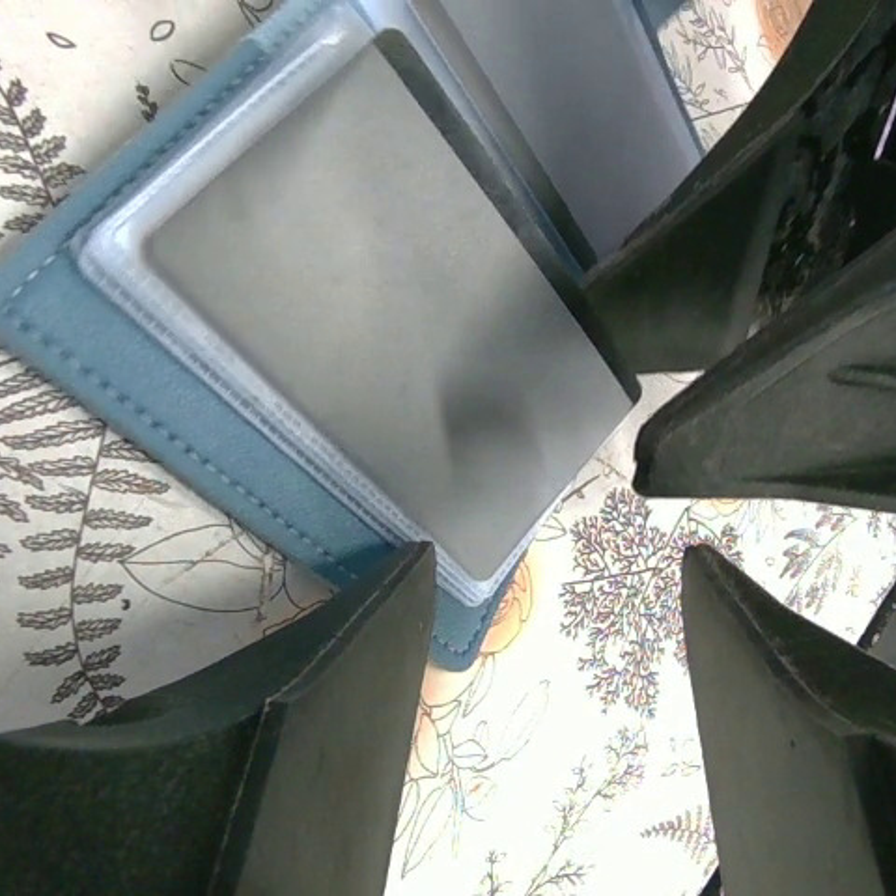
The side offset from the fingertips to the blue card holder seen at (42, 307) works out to 0.066 metres to the left.
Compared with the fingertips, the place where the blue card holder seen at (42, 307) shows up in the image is higher.
